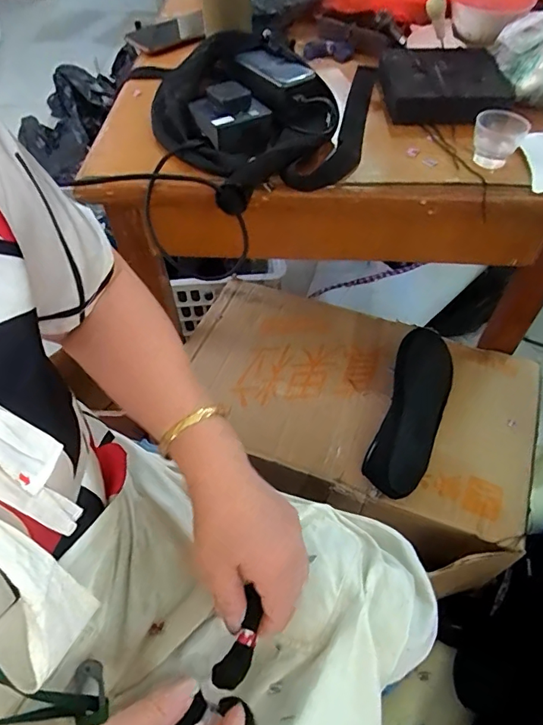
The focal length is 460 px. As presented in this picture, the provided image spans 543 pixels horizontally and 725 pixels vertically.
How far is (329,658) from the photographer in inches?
13.58

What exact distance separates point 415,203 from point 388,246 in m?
0.069

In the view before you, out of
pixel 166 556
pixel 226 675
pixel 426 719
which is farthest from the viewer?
pixel 426 719

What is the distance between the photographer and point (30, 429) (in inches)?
9.08

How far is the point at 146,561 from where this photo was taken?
0.409 m

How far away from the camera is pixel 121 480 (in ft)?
1.315

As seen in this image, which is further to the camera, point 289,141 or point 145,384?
point 289,141

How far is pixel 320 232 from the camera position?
56.8 cm

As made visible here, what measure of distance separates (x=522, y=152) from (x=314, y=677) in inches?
22.50

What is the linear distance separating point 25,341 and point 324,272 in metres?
1.014

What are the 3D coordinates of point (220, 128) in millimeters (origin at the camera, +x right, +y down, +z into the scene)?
(-56, -263, 542)

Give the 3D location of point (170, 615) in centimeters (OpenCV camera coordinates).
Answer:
(-8.8, 22.1, 39.7)

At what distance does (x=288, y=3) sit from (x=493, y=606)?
0.984 m

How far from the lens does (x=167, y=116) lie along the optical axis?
57.0 centimetres

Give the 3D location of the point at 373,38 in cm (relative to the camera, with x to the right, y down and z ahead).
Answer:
(14.2, -44.7, 66.3)

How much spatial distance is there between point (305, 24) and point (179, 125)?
35.5cm

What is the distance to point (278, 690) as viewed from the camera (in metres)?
0.358

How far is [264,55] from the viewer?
0.608 meters

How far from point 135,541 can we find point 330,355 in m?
0.414

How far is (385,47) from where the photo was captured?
64.5 centimetres

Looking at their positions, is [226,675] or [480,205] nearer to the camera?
[226,675]

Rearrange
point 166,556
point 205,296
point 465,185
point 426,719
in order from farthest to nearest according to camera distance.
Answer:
point 205,296
point 426,719
point 465,185
point 166,556

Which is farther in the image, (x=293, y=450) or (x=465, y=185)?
(x=293, y=450)
